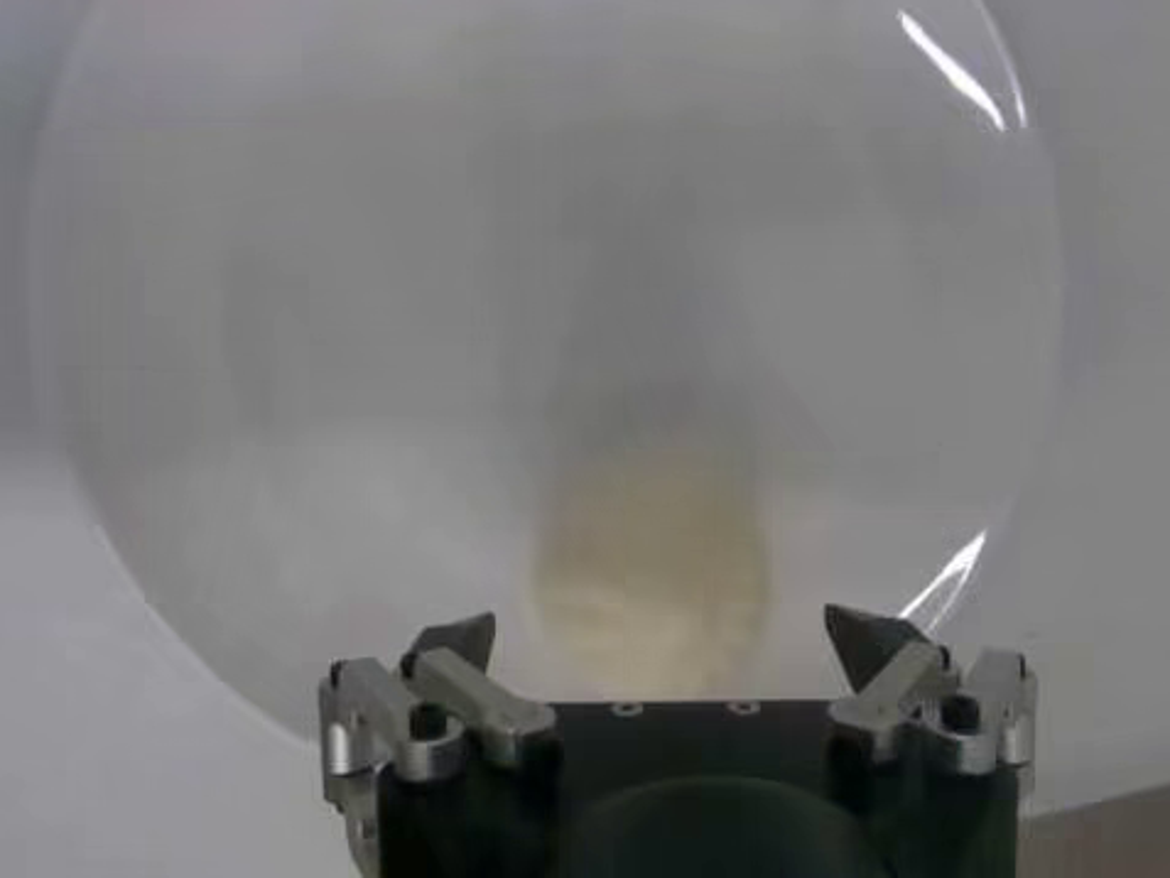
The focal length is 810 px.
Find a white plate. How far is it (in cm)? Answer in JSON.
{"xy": [403, 187], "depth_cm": 24.2}
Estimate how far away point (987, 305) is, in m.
0.285
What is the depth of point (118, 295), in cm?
22.3
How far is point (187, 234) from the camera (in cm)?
22.6
